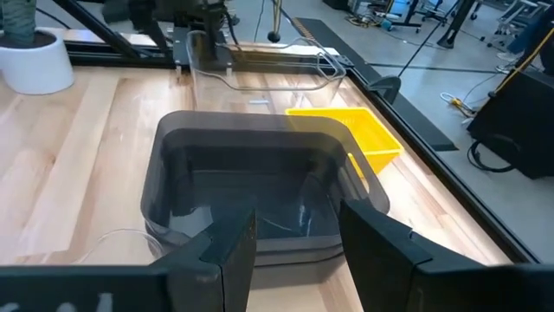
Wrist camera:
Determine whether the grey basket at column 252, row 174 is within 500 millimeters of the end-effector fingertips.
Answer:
yep
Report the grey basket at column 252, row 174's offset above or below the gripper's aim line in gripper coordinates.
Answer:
88 millimeters down
